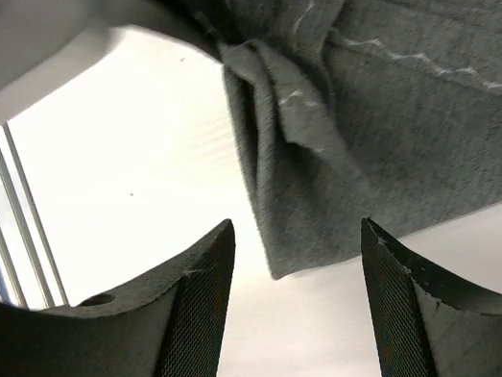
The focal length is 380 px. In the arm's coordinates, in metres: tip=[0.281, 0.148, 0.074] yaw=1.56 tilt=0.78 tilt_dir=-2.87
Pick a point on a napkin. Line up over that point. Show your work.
Napkin: at (427, 123)
Where the gripper would land: (326, 206)
Offset right in the picture ≈ 0.052 m
Offset up in the picture ≈ 0.045 m
Picture right, in the arm's axes = (cos(yaw), sin(yaw)) = (cos(1.56), sin(1.56)) = (0.011, 1.000)
Picture up, in the arm's axes = (-sin(yaw), cos(yaw)) = (-1.000, 0.011)
Move = offset right × picture right + offset up × picture up = 0.052 × (0.011, 1.000) + 0.045 × (-1.000, 0.011) = (-0.044, 0.052) m
Goal = tip + move = (0.281, 0.148) + (-0.044, 0.052) = (0.237, 0.200) m
Length of the move = √((-0.044)² + 0.052²) = 0.068 m
Already lined up (within 0.02 m)? 0.068 ≥ 0.02, so no
